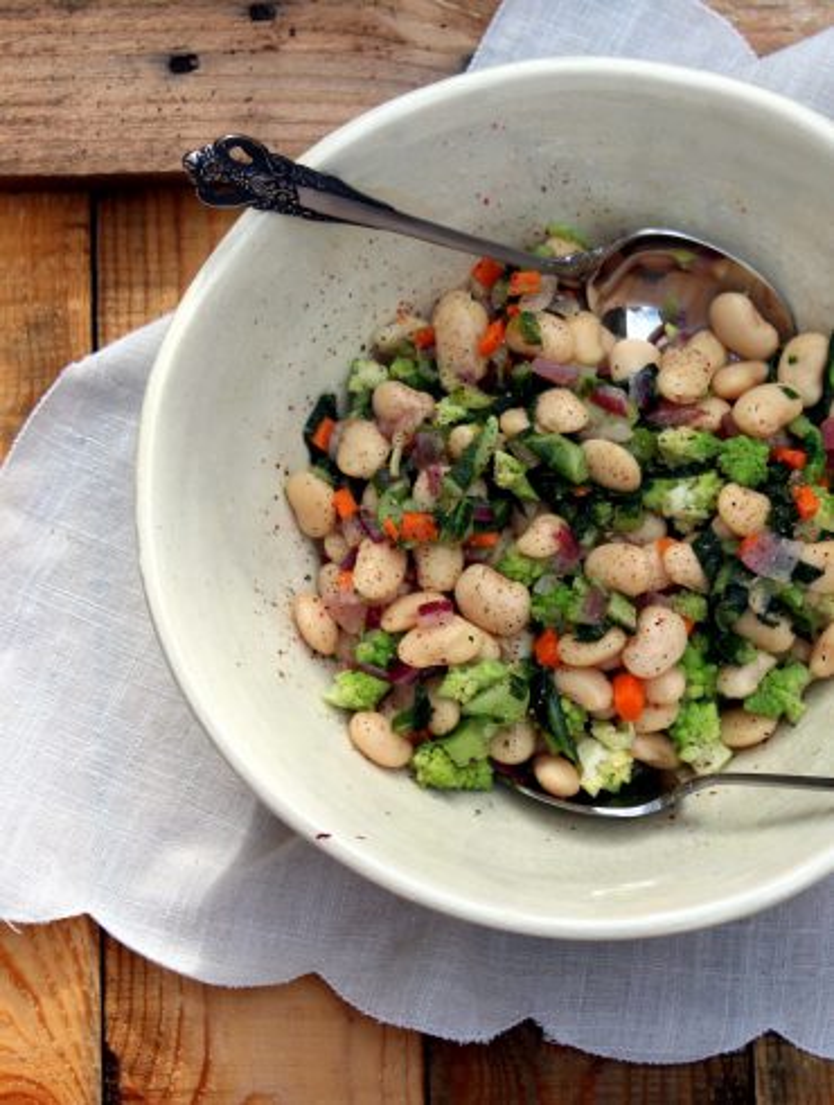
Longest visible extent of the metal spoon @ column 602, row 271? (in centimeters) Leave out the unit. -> 18.8
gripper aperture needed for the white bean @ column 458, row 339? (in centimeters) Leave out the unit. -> 1.4
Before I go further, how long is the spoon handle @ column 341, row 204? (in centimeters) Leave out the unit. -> 11.6
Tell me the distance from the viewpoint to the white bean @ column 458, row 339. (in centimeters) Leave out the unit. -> 70.6
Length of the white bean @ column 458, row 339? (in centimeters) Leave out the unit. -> 2.8
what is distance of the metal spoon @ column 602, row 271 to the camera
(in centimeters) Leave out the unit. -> 72.0
